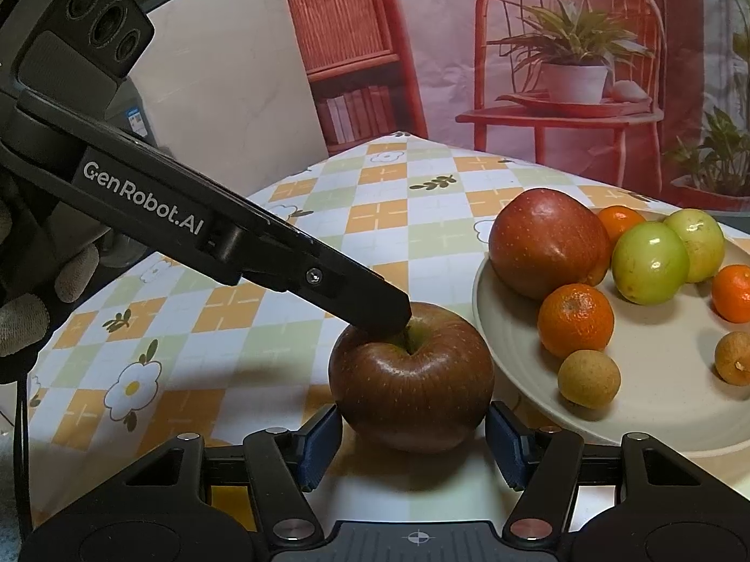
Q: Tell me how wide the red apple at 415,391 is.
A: Approx. 5.5 centimeters
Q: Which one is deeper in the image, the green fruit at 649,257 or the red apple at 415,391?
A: The green fruit
